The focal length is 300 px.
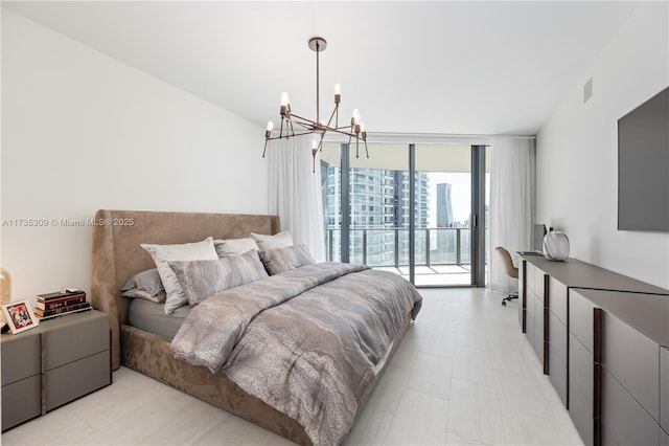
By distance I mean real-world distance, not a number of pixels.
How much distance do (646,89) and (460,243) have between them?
4067 mm

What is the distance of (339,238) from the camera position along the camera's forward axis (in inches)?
207

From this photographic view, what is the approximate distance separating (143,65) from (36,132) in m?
1.06

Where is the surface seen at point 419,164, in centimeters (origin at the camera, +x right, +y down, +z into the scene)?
(151, -103, 540)

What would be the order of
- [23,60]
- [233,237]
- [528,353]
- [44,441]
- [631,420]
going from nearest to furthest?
[631,420], [44,441], [23,60], [528,353], [233,237]

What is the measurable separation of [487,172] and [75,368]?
18.6ft

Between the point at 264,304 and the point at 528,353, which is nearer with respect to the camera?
the point at 264,304

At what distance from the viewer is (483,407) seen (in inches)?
78.8

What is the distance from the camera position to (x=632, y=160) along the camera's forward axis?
2.08 meters

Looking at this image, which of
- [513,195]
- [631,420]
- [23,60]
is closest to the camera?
[631,420]

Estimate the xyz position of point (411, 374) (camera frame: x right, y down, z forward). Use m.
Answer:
(0.61, 1.21, 2.43)

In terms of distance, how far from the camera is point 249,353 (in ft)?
5.79

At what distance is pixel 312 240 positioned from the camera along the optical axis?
4812 millimetres

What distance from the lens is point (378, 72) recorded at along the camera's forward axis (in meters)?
2.86

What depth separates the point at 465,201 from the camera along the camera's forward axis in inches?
213

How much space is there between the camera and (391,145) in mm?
5297

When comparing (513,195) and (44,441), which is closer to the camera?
(44,441)

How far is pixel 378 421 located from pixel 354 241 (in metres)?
3.67

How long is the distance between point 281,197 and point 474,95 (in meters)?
2.94

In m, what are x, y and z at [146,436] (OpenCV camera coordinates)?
(-1.08, 1.22, 1.75)

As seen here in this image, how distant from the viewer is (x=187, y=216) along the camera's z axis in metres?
3.25

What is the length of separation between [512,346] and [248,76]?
3674mm
